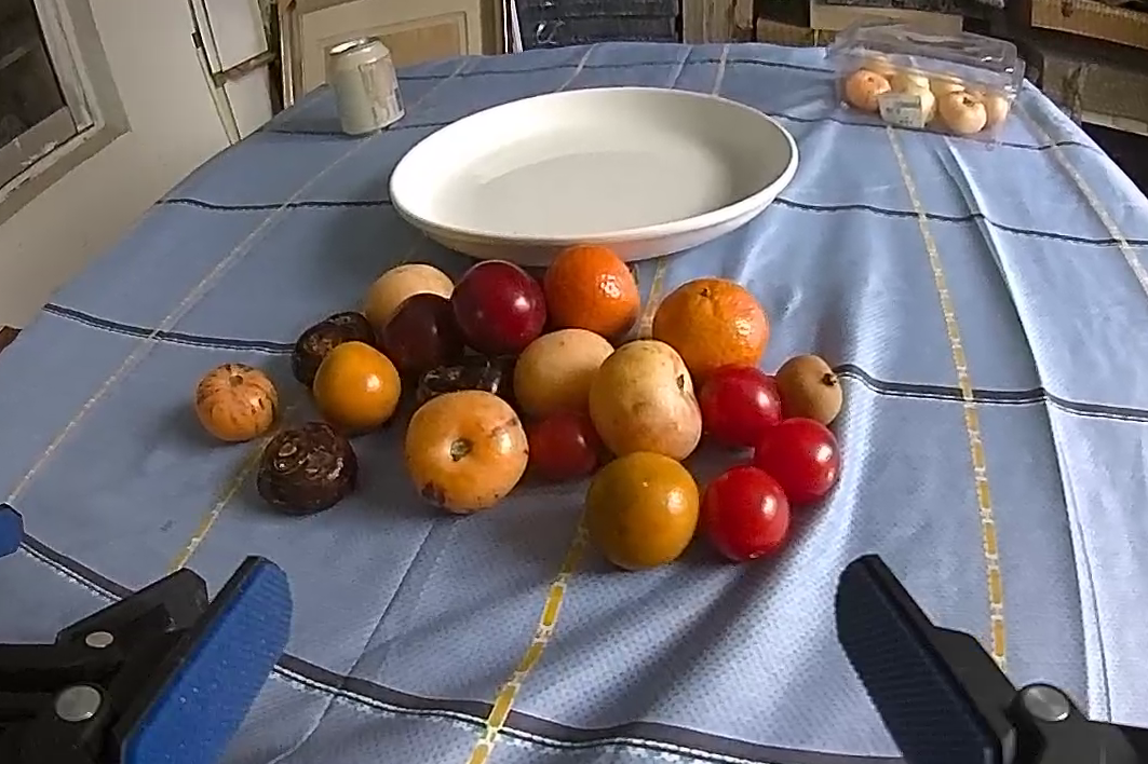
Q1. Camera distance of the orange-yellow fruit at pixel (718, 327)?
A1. About 25.5 centimeters

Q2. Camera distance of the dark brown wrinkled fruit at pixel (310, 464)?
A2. About 24.4 centimeters

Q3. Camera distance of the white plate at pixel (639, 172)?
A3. About 43.0 centimeters

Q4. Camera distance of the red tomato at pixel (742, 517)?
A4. About 20.1 centimeters

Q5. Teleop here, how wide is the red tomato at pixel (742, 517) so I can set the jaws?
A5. About 2.9 centimeters

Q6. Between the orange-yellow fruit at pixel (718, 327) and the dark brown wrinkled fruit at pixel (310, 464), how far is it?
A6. About 16.8 centimeters

